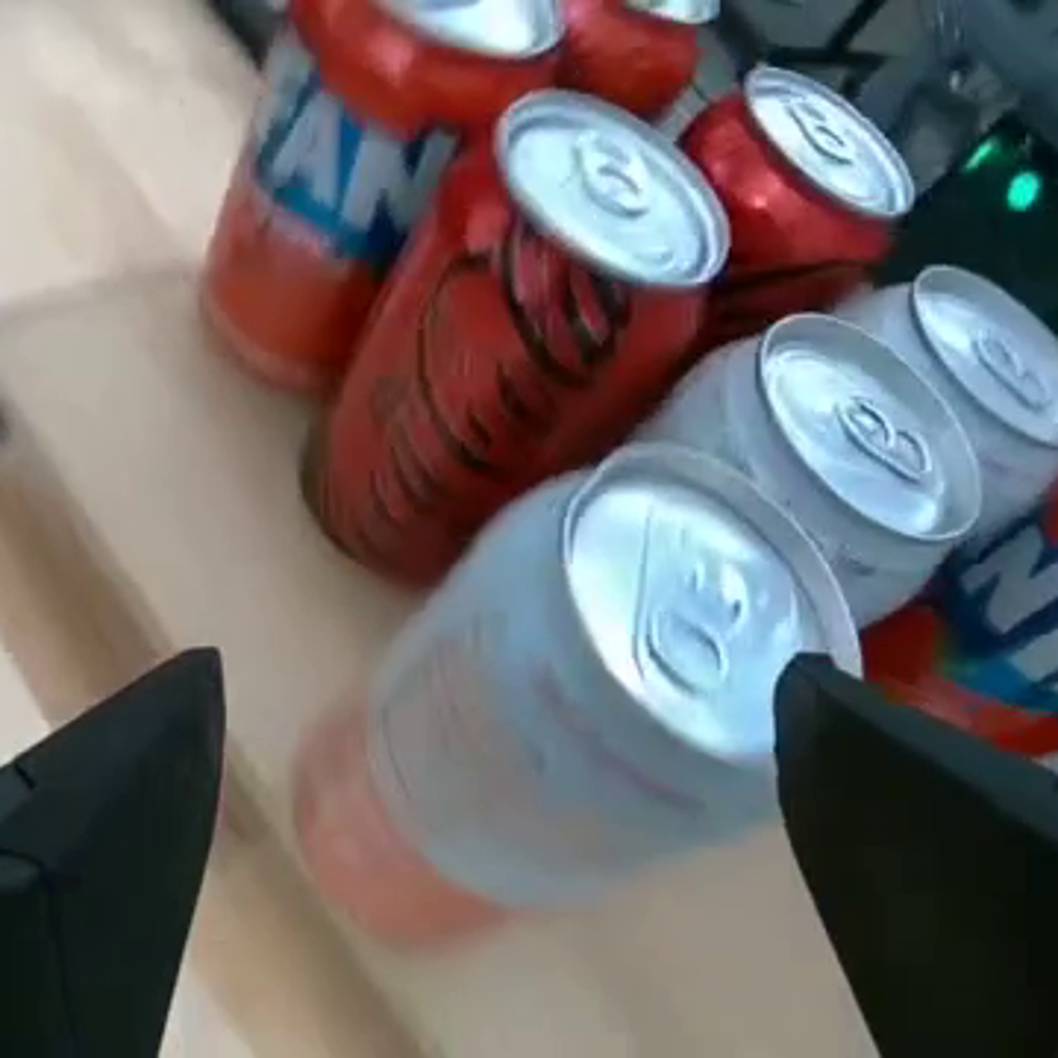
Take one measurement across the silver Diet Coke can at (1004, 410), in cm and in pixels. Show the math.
True size: about 5.6 cm
Edges: (918, 277), (1051, 482)
Size in pixels = sqrt((1051 - 918)^2 + (482 - 277)^2) = 244 px
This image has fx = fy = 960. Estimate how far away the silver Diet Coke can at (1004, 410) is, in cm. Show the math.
Distance = focal length * true size / size in pixels = 960 * 5.6 / 244 = 22.0 cm
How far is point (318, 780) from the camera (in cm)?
20.8
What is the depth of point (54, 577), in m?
0.278
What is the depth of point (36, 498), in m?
0.288
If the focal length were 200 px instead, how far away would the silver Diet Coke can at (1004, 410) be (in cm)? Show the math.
Distance = focal length * true size / size in pixels = 200 * 5.6 / 244 = 4.6 cm
